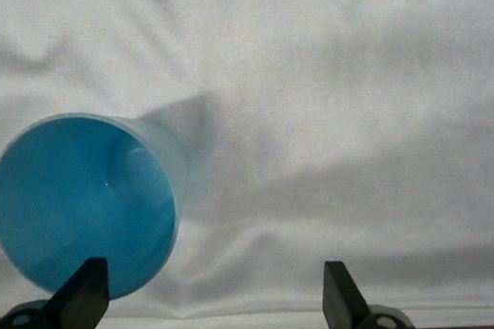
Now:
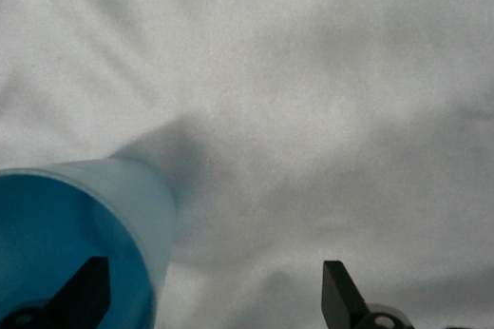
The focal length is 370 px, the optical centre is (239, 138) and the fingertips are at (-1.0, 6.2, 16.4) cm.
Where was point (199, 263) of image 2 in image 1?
[201, 218]
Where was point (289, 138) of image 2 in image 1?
[290, 122]
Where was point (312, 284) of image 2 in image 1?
[294, 248]
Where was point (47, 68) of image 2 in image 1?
[92, 37]
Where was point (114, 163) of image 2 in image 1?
[141, 124]
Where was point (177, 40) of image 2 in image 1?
[208, 28]
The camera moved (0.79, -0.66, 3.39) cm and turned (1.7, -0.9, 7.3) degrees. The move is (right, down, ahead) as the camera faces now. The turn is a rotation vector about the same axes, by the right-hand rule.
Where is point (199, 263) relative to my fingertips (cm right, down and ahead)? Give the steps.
In image 1: (201, 218)
Lens distortion: small
Without the rotation = (201, 218) rotated by (-1.7, 0.9, -7.3) degrees = (218, 233)
Shift in y = 233 - 263 = -30 px
Pixels from centre = 233 - 138 = 95 px
Depth = (focal length * move down - pixels from centre * move ahead) / shift = (370 * (-0.66) - 95 * 3.39) / (-30) = (-244.2 - 322.05) / (-30) = -566.25 / (-30) = 18.9 cm
Right of the camera = (x - centre x) * depth / focal length = (199 - 239) * 18.9 / 370 = -2.0 cm
Down from the camera = (y - centre y) * depth / focal length = (263 - 138) * 18.9 / 370 = 6.4 cm
Offset = (right, down, depth) - fingertips = (-2.0, 6.4, 18.9) - (-1.0, 6.2, 16.4) = (-1.0, 0.2, 2.5) cm
Between the fingers? no
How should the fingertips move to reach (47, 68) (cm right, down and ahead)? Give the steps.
In image 1: (92, 37)
Lens distortion: small
Without the rotation = (92, 37) rotated by (-1.7, 0.9, -7.3) degrees = (89, 68)
Shift in x = 89 - 47 = 42 px
Pixels from centre = 89 - 239 = -150 px
Depth = (focal length * move right - pixels from centre * move ahead) / shift = (370 * 0.79 - (-150) * 3.39) / 42 = (292.3 - (-508.5)) / 42 = 800.8 / 42 = 19.1 cm
Right of the camera = (x - centre x) * depth / focal length = (47 - 239) * 19.1 / 370 = -9.9 cm
Down from the camera = (y - centre y) * depth / focal length = (68 - 138) * 19.1 / 370 = -3.6 cm
Offset = (right, down, depth) - fingertips = (-9.9, -3.6, 19.1) - (-1.0, 6.2, 16.4) = (-8.9, -9.8, 2.7) cm
Between the fingers? no
